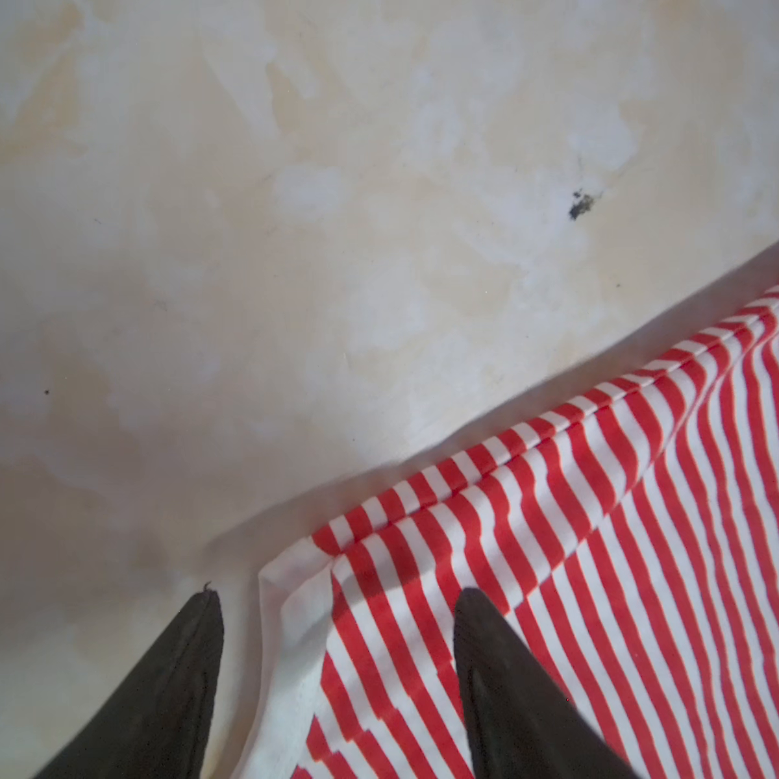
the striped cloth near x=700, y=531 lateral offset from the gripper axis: 122 millimeters right.
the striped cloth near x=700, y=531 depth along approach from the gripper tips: 43 millimeters.
